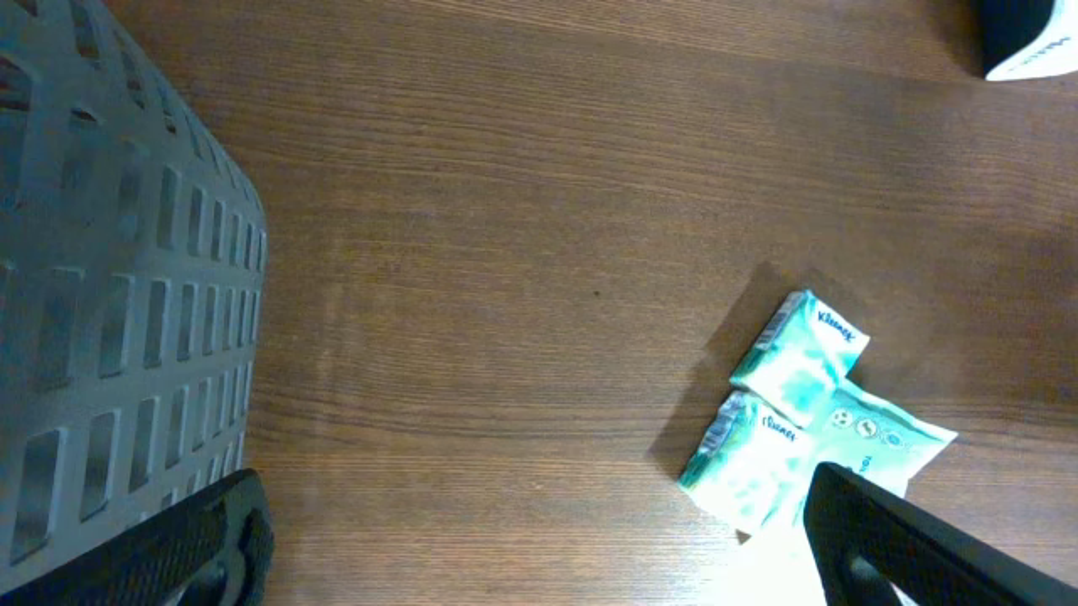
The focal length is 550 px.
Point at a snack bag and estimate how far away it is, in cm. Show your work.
Location: (799, 361)
Edge pixels: (768, 403), (834, 312)
Size in the image = √((834 − 768)² + (403 − 312)²) = 112 px
Physical size ≈ 7.2 cm
Distance from the camera = focal length × physical size / size in the image = 550 × 7.2 / 112 = 35.4 cm
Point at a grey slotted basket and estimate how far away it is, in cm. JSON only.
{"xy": [132, 219], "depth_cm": 14.8}
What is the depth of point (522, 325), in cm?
35.0
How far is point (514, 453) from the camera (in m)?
0.347
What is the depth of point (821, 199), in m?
0.383
